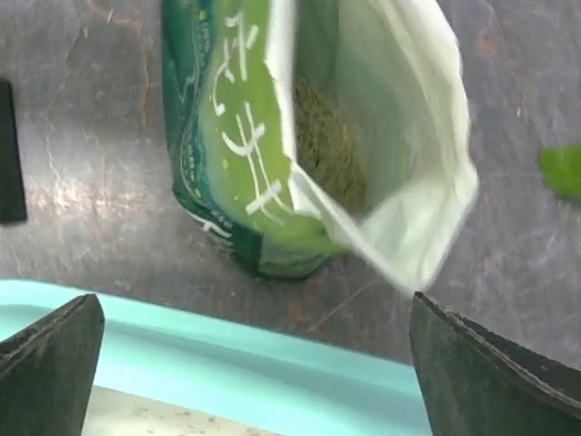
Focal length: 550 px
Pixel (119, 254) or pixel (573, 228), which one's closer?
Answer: pixel (119, 254)
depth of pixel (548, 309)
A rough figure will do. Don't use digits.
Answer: forty-one centimetres
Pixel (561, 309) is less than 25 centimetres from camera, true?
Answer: no
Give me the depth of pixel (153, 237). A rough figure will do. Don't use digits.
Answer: thirty-seven centimetres
